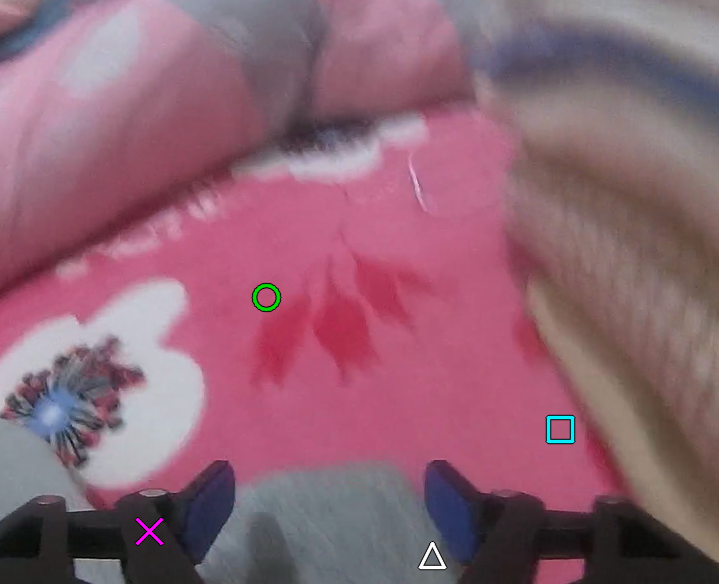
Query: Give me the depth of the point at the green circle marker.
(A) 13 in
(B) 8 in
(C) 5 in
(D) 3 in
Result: A
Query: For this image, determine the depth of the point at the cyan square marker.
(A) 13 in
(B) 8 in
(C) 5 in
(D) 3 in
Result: B
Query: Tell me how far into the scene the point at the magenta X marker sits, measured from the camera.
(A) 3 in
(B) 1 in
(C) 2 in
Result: A
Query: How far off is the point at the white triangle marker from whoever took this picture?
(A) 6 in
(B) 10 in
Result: A
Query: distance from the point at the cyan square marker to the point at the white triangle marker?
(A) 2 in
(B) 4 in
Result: B
